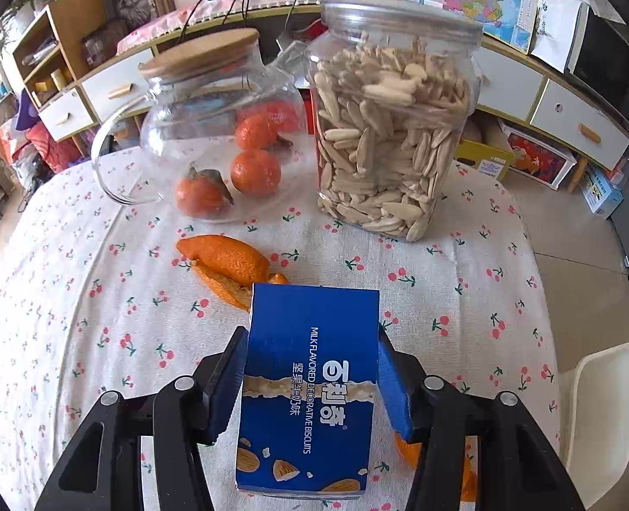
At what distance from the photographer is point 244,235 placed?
199 mm

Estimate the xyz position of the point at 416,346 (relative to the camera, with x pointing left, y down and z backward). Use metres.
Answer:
(-0.064, 0.057, -0.151)

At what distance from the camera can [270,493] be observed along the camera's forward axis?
0.242 feet

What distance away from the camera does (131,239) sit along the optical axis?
20.2cm

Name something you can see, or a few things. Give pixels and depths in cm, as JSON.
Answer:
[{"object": "blue biscuit box", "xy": [311, 374], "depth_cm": 9.7}]

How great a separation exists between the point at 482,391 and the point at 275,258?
172 millimetres

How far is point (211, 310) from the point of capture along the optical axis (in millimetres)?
170

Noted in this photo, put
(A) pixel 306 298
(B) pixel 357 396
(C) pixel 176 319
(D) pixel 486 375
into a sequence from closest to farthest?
(B) pixel 357 396 < (A) pixel 306 298 < (D) pixel 486 375 < (C) pixel 176 319

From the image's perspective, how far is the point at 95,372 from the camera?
0.142m

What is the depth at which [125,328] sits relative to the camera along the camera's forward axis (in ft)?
0.532

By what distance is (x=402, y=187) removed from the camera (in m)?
0.169

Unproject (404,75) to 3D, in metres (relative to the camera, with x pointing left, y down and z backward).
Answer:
(-0.045, -0.091, -0.107)

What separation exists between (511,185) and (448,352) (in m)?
0.801

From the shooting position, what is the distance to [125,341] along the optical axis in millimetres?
157

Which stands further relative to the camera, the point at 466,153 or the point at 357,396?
the point at 466,153

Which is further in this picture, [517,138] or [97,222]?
[517,138]

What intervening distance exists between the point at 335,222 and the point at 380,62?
0.121m

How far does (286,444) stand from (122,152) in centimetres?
38.5
